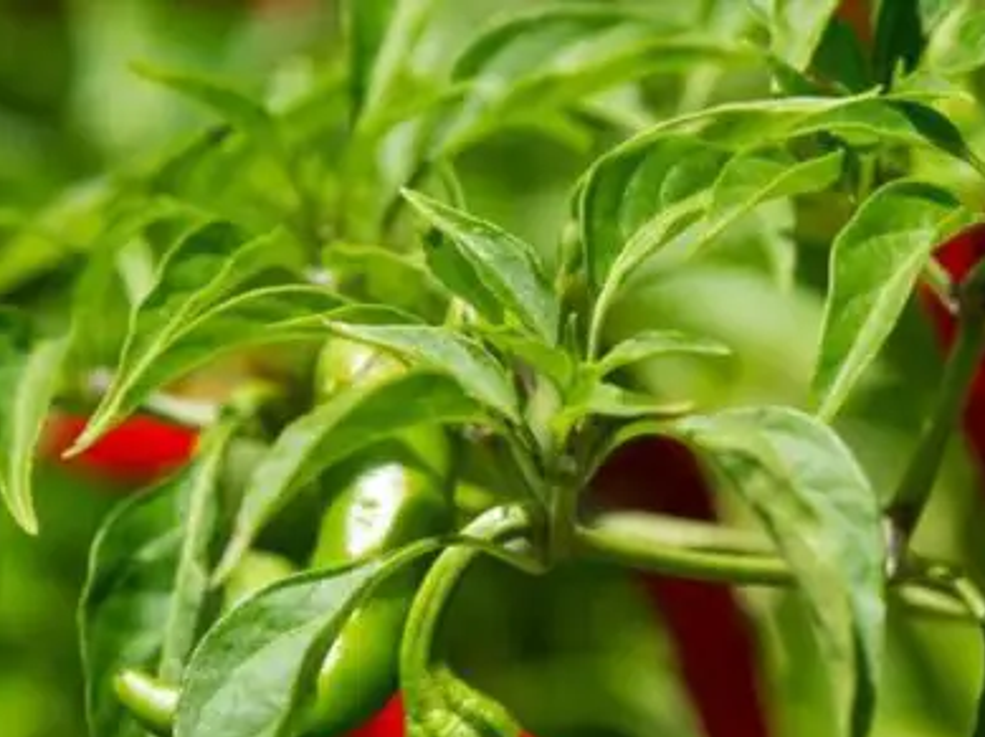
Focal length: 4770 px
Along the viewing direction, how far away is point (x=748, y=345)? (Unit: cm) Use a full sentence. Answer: Seen from the camera, point (x=748, y=345) lies at a depth of 100.7 centimetres.
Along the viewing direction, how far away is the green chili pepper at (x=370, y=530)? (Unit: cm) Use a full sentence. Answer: Seen from the camera, the green chili pepper at (x=370, y=530) lies at a depth of 69.9 centimetres.
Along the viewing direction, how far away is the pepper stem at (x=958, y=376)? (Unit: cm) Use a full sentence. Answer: Seen from the camera, the pepper stem at (x=958, y=376) lies at a depth of 70.6 centimetres.
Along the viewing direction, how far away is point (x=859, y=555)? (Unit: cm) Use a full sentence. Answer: Seen from the camera, point (x=859, y=555) lies at a depth of 62.5 centimetres.
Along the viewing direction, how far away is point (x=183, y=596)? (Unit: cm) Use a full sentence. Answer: Seen from the camera, point (x=183, y=596) lies at a depth of 71.2 centimetres.
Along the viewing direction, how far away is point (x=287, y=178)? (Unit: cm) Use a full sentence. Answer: Seen from the camera, point (x=287, y=178) lies at a depth of 76.7 centimetres.
